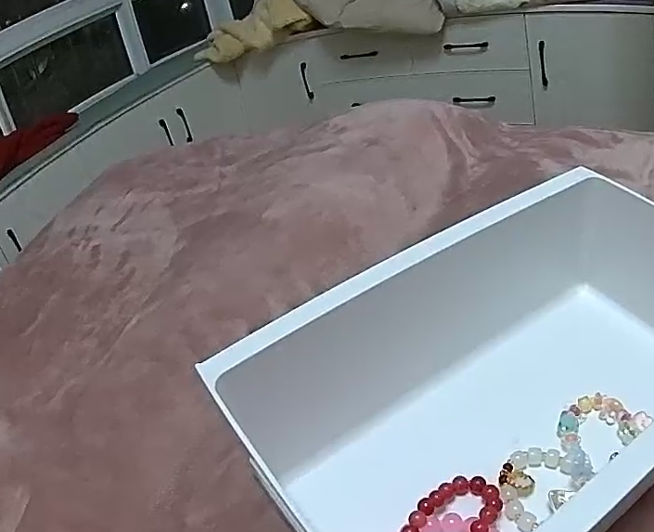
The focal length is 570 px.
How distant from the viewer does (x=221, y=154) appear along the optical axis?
34.68 inches

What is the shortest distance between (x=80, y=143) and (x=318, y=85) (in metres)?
0.79

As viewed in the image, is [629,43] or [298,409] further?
[629,43]

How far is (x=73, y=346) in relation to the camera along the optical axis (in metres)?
0.59

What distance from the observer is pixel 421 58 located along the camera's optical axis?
1.61 meters

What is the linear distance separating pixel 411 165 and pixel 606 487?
0.48 metres

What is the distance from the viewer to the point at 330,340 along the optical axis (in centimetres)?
30.6

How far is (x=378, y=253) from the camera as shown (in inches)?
20.60

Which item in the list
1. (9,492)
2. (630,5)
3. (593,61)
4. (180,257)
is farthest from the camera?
(593,61)

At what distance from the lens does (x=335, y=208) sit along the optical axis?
0.55 metres

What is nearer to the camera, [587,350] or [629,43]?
[587,350]

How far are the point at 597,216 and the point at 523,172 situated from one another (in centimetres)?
21.8

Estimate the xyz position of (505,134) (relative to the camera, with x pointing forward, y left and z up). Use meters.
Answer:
(0.717, -0.225, 0.180)

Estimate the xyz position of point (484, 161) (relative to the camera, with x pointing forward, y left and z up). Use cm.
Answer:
(64.9, -17.9, 12.7)

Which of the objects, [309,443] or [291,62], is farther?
[291,62]

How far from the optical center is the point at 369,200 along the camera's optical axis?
563 mm

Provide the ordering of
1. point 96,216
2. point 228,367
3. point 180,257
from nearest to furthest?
point 228,367
point 180,257
point 96,216

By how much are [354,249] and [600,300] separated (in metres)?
0.22

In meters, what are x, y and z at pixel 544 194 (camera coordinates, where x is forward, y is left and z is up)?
(0.352, -0.138, 0.050)

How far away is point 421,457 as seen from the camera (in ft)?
1.06

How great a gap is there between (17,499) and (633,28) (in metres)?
1.53

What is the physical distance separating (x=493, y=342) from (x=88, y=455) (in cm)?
30.9

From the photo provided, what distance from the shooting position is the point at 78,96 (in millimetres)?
2168
